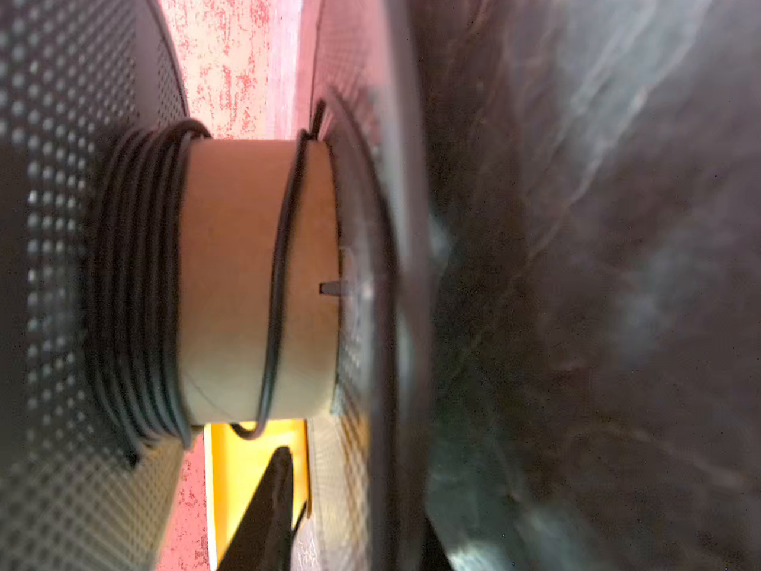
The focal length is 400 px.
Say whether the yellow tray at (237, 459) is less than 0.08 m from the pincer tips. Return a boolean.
false
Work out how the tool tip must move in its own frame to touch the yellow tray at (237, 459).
left: 0.054 m, down: 0.138 m, forward: 0.103 m
